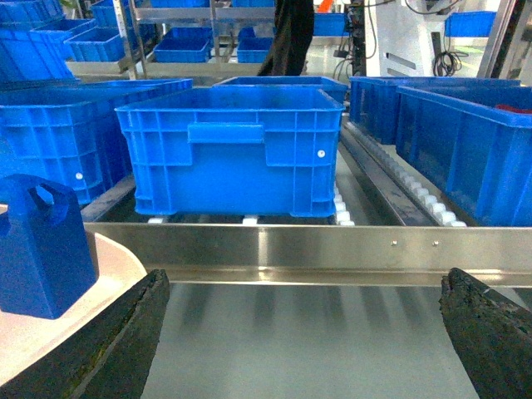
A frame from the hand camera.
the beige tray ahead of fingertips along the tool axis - 0.066 m
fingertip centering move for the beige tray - left: 0.171 m and down: 0.113 m
